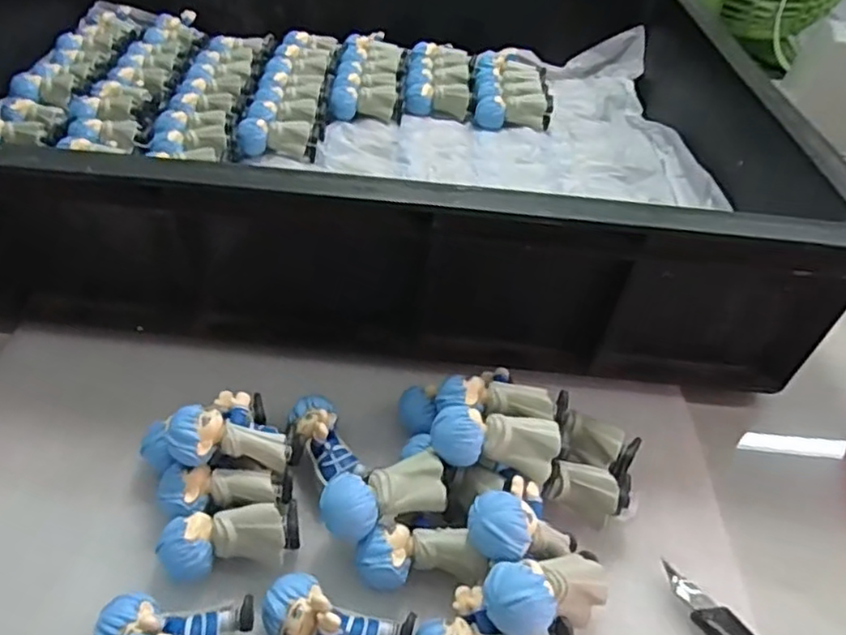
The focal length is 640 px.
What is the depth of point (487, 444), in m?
0.285
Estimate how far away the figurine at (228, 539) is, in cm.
28.8
